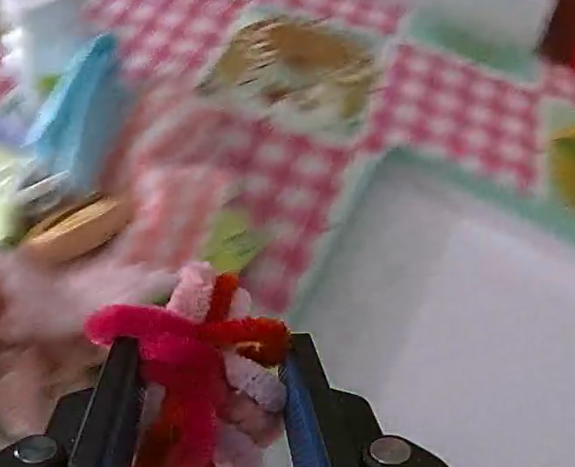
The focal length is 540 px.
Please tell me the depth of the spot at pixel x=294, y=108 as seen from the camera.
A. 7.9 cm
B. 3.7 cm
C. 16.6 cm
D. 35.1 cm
D
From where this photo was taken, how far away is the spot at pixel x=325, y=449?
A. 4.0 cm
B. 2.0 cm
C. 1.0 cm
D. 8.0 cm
D
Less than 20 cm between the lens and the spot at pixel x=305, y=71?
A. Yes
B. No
B
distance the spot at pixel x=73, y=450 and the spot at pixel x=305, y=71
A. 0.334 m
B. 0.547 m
A
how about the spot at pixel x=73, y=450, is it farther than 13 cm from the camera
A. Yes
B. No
B
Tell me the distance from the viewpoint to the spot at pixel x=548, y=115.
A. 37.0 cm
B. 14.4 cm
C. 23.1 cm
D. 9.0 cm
A
